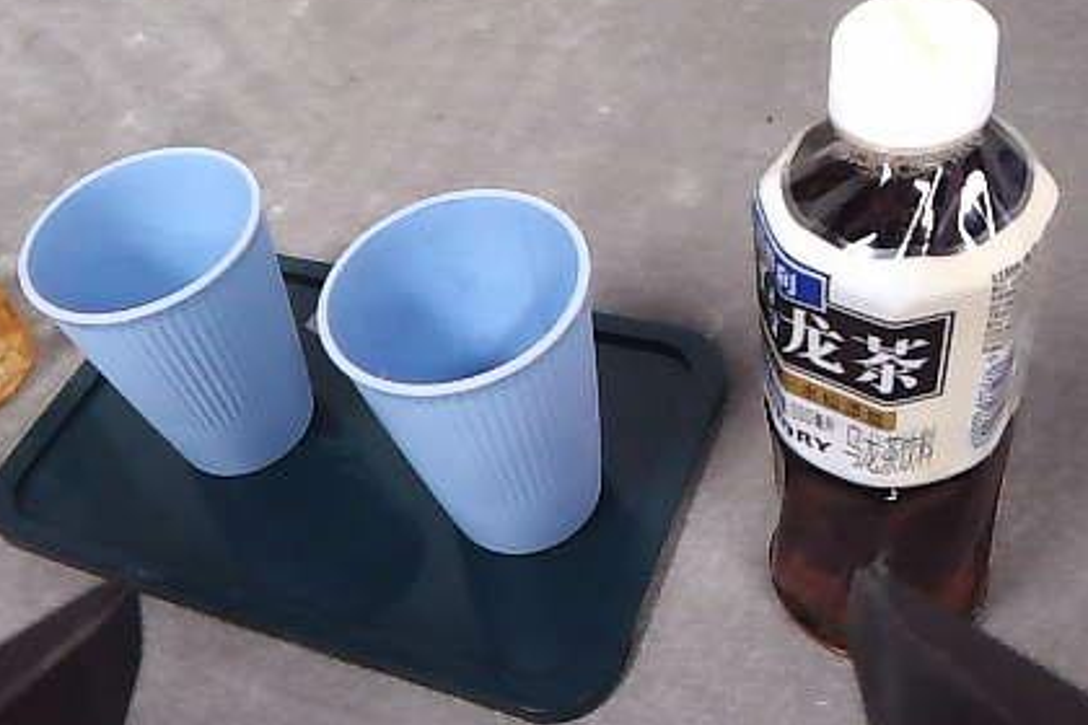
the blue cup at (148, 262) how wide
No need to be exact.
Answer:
0.07 m.
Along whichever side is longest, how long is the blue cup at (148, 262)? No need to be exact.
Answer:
0.12 m.
